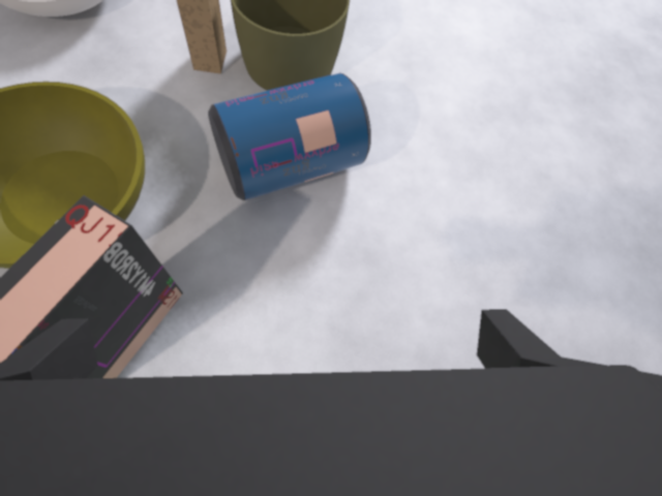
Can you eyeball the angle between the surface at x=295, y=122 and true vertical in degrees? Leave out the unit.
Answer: 68
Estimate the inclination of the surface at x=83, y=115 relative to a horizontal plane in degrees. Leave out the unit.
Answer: 59
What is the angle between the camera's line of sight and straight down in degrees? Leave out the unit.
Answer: 24
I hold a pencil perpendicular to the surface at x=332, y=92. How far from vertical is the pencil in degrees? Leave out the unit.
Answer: 2
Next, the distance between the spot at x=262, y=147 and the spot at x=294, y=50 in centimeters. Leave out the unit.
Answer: 10.4
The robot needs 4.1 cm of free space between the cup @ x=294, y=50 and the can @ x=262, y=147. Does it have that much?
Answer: No
